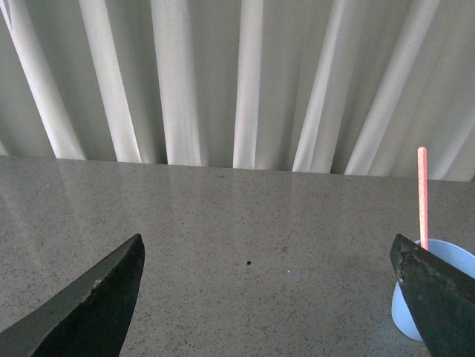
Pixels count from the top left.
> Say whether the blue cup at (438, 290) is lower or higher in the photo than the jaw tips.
lower
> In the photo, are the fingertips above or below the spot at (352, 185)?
below
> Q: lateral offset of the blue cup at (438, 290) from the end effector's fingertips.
0.045 m to the right
